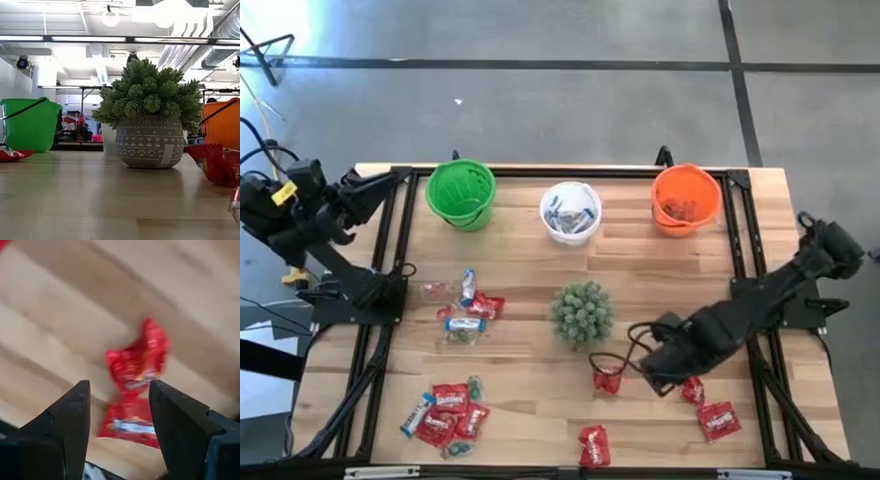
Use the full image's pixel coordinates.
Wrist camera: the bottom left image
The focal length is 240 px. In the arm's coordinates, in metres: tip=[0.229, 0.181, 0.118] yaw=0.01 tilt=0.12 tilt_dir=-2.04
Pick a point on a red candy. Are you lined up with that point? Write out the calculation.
Red candy: pixel (136, 367)
Where the gripper would land: (120, 307)
Error right in the image ≈ 0.017 m
Error up in the image ≈ -0.052 m
Image right, in the arm's axes = (cos(yaw), sin(yaw)) = (cos(0.01), sin(0.01)) = (1.000, 0.010)
Image up, in the arm's axes = (-sin(yaw), cos(yaw)) = (-0.010, 1.000)
Move = error right × image right + error up × image up = 0.017 × (1.000, 0.010) + (-0.052) × (-0.010, 1.000) = (0.018, -0.052) m
Goal = tip + move = (0.229, 0.181) + (0.018, -0.052) = (0.247, 0.129) m
Distance to move = √(0.018² + (-0.052)²) = 0.055 m
Lined up (within 0.02 m)? 0.055 ≥ 0.02, so no
